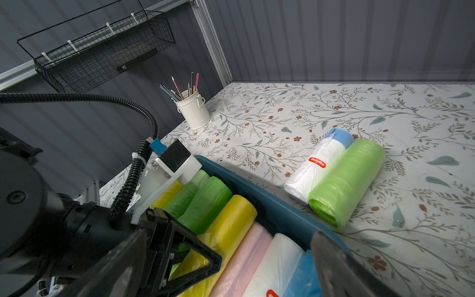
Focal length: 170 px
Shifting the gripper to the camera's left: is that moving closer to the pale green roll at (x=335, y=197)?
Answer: no
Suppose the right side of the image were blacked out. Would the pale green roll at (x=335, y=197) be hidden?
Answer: yes
